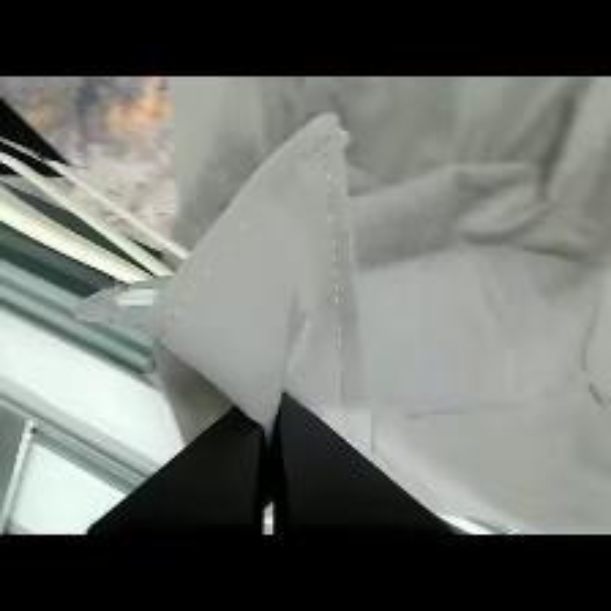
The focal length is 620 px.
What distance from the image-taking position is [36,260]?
0.59m

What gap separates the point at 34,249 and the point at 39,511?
255mm

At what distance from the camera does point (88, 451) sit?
1.915 feet

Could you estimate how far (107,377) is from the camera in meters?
0.57

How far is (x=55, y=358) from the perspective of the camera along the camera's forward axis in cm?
58.9

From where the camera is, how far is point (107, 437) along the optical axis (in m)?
0.58

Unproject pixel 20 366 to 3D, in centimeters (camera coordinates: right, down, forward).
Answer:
(-23.6, 2.8, 60.4)

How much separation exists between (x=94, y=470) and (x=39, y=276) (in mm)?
190

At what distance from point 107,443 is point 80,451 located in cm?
3.1

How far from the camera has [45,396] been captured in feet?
1.96

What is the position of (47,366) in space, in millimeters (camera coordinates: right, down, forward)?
(-206, 27, 594)

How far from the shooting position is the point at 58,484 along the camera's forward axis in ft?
1.98

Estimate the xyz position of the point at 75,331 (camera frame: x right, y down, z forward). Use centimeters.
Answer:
(-17.7, -0.6, 58.2)

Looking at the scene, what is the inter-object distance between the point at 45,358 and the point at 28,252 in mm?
102

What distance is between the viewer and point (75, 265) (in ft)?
1.89

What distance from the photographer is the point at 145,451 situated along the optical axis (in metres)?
0.56
